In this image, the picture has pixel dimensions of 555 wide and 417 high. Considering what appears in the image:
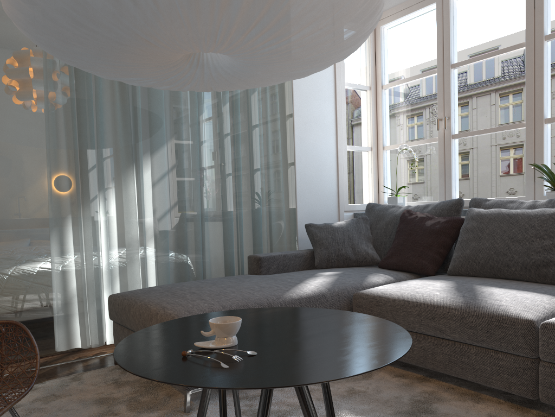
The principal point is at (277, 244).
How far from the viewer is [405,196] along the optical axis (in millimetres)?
3915

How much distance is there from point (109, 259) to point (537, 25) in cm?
313

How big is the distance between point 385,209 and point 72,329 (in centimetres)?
224

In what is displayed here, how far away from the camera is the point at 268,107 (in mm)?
3595

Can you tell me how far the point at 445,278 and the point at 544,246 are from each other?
1.68 ft

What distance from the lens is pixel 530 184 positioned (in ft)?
10.6

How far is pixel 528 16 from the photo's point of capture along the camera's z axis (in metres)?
3.18

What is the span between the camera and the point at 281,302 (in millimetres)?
2309

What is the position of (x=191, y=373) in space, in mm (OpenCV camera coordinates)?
(-199, 296, 1104)

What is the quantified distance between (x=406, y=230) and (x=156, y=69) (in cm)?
185

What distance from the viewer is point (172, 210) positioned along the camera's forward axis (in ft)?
10.4

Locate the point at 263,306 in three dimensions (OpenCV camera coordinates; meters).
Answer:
(-0.07, 0.29, 2.24)

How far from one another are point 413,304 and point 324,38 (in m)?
1.22

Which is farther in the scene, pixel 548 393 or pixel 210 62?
pixel 210 62

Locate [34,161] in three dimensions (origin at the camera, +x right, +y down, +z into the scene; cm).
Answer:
(-136, -46, 268)

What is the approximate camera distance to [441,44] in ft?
12.2

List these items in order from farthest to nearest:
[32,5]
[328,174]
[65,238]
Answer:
[328,174] > [65,238] > [32,5]

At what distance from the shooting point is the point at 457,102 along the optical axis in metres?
36.3

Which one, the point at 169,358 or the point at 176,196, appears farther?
the point at 176,196

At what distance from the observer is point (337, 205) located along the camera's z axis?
405cm

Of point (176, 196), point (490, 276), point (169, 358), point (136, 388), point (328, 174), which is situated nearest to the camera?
point (169, 358)

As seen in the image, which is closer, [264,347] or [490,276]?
[264,347]

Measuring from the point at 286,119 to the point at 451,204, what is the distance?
1.41 meters
